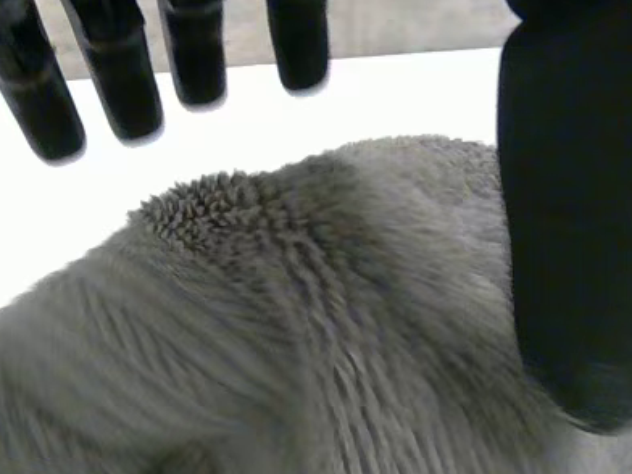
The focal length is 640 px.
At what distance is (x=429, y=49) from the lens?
0.671 m

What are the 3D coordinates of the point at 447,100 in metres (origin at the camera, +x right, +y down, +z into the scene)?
(0.109, -0.112, 0.535)

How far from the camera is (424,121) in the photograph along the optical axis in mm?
495

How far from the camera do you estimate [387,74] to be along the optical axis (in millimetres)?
593

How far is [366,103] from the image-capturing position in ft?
1.726

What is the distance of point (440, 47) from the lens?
0.673 metres

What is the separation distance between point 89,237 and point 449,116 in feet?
0.969

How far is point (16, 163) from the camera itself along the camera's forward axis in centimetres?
43.0

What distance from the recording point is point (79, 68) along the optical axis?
595 millimetres

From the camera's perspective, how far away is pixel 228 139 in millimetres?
460

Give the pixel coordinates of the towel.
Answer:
[324,423]

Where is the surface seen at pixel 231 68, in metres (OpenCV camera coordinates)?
(-0.081, -0.160, 0.617)

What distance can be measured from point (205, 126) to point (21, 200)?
0.494 feet
